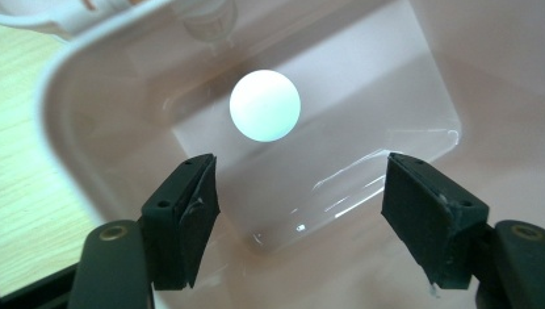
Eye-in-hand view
The spot at (309, 262) sits eight inches from the camera.
The spot at (406, 83) has a depth from the camera of nine inches.
From the lens, the spot at (171, 138) is about eight inches away.
In camera coordinates, the spot at (300, 118) has a depth of nine inches.
The distance from the camera to the spot at (59, 67) comes out to three inches.
